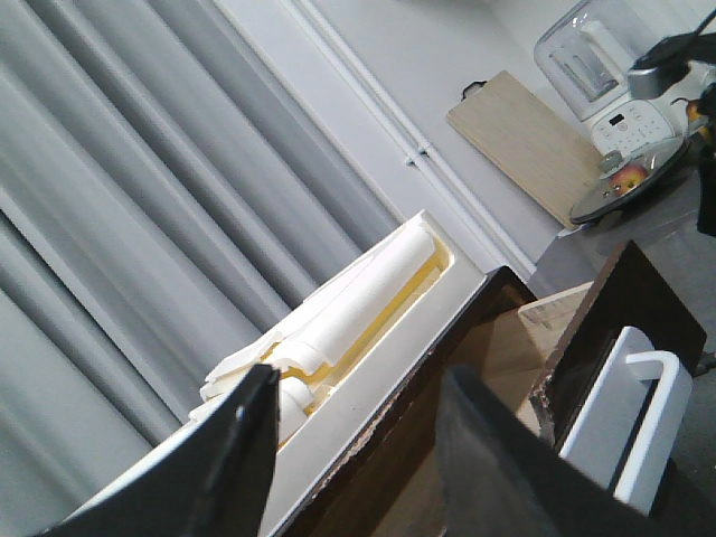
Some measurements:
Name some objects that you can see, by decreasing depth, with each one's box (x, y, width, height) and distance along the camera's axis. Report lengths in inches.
- wooden cutting board: [447, 72, 155, 157], 51.5 in
- clear plastic container: [535, 0, 128, 121], 49.4 in
- red apple: [610, 163, 39, 33], 41.1 in
- gray curtain: [0, 0, 396, 535], 34.6 in

